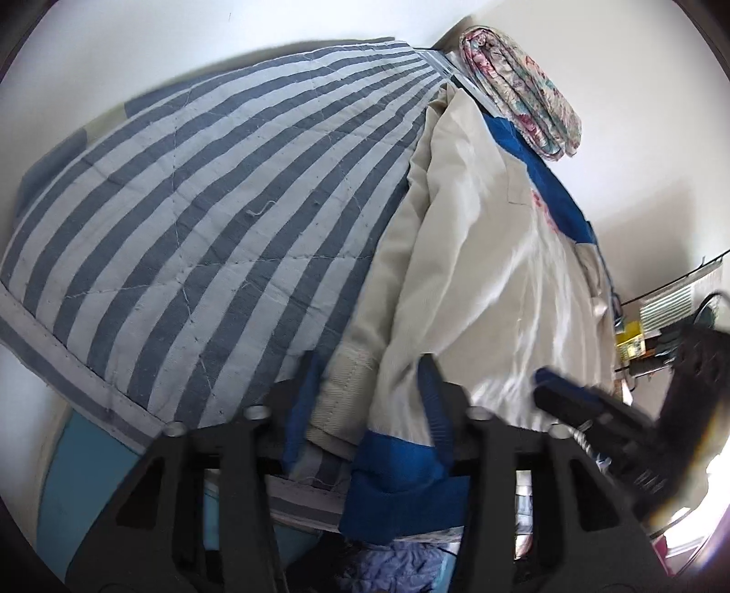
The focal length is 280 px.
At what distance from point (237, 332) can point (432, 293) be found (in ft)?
0.336

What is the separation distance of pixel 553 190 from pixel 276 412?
2.673ft

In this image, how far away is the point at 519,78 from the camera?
2.822ft

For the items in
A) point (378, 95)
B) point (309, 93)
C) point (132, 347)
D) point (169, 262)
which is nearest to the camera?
point (132, 347)

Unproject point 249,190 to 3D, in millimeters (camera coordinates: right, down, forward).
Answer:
(-65, -56, 143)

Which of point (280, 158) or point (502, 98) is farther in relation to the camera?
point (502, 98)

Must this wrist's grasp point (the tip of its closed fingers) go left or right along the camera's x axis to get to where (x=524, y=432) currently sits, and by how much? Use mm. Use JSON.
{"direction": "right", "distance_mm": 49}

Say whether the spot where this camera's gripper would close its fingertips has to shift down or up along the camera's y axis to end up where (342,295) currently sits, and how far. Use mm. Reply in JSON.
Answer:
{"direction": "up", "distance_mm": 32}

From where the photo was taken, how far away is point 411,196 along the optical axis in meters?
0.208

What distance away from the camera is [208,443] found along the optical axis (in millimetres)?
64

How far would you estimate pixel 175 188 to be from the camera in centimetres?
11.6

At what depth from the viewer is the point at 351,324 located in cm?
14.9

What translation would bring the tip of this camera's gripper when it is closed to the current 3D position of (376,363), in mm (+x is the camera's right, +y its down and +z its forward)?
(6, 2, 8)

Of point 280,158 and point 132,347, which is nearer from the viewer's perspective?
point 132,347

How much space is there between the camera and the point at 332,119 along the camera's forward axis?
0.679 feet

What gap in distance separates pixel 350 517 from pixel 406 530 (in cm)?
2.4

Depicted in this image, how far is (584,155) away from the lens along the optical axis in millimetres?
1338

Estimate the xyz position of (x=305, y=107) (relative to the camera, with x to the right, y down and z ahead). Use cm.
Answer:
(-4.8, -14.8, 19.3)

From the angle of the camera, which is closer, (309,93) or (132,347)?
(132,347)

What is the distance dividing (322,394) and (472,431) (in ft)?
0.242

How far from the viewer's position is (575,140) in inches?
36.15

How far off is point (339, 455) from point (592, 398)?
135 millimetres

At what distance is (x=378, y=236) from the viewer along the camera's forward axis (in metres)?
0.188

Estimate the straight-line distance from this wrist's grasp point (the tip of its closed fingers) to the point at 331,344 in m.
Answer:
0.021

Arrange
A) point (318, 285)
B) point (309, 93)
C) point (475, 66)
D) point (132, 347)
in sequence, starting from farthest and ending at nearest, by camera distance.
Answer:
point (475, 66), point (309, 93), point (318, 285), point (132, 347)

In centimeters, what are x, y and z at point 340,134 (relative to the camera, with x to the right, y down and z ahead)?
(-2.0, -12.5, 20.6)
